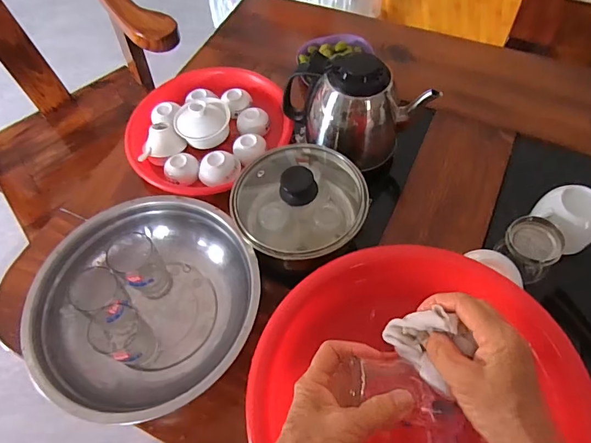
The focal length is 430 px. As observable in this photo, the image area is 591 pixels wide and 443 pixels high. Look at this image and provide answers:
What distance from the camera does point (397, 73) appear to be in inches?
29.20

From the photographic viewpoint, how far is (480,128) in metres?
0.68

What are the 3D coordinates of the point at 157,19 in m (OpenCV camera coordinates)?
(-0.307, -0.451, 0.961)

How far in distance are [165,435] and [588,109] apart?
763 millimetres

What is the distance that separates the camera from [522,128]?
0.66 meters

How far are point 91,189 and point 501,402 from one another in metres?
0.62

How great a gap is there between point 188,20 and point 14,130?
3.074ft

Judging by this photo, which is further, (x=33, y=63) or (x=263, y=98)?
(x=33, y=63)

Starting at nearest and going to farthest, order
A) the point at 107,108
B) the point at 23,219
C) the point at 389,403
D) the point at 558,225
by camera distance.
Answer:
the point at 389,403
the point at 558,225
the point at 23,219
the point at 107,108

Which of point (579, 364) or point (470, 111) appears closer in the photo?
point (579, 364)

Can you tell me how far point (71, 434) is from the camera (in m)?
1.16

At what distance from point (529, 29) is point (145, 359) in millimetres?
933

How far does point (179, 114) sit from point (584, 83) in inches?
26.45

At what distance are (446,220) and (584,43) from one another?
1.03 meters

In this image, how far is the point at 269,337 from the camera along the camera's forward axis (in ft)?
1.40

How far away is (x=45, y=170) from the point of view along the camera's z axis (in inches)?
45.01

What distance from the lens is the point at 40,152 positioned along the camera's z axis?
116.8 cm

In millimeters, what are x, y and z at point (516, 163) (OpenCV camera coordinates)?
(320, -84, 625)

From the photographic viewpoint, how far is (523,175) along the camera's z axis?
614 millimetres

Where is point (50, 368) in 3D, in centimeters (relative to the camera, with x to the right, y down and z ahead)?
(-26.7, 16.0, 47.0)

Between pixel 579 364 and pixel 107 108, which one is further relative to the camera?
pixel 107 108

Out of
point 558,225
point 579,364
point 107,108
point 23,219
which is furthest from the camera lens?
point 107,108

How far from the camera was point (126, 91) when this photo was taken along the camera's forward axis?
125.0 cm
